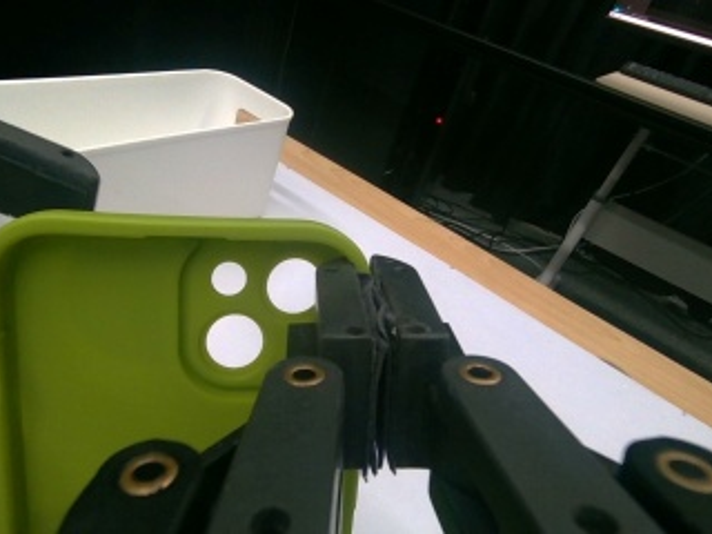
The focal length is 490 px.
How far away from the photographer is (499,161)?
2.097 meters

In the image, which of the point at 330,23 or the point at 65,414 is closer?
the point at 65,414

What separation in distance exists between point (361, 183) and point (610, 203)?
1.309 metres

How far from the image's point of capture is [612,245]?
165.5cm

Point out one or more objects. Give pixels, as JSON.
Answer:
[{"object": "case", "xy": [105, 368]}]

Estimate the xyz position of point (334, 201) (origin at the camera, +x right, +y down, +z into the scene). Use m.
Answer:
(-0.021, -0.064, 0.471)

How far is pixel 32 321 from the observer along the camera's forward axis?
0.085 m

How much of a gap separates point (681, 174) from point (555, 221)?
0.517 m

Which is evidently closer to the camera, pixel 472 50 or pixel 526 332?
pixel 526 332

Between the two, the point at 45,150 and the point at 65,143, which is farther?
the point at 65,143

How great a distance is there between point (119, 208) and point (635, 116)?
39.67 inches

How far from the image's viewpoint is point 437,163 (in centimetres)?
167.0

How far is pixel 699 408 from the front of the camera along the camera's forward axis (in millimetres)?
407

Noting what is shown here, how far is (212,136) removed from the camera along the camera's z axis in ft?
0.999

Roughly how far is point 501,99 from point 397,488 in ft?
6.466

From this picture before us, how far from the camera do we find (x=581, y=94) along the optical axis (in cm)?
100.6

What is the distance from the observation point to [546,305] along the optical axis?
467 mm

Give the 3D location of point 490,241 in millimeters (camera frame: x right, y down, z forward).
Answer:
(542, -104, 2012)
